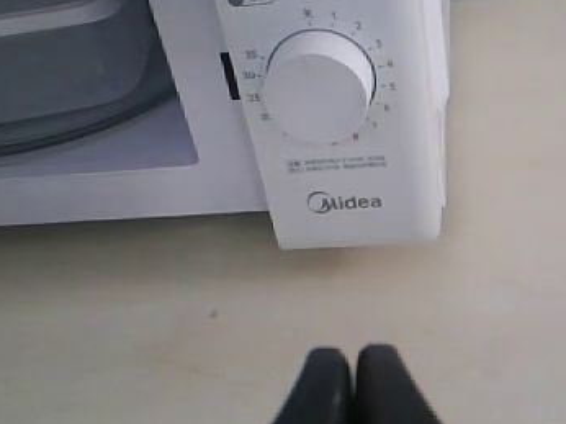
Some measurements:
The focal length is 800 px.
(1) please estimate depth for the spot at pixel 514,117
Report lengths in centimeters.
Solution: ~49.3 cm
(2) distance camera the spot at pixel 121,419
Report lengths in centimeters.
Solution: ~37.1 cm
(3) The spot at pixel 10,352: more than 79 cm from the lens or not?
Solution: no
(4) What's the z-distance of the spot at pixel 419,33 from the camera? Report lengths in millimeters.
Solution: ~320 mm
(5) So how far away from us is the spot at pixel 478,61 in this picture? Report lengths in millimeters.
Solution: ~561 mm
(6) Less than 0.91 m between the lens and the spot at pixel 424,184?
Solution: yes
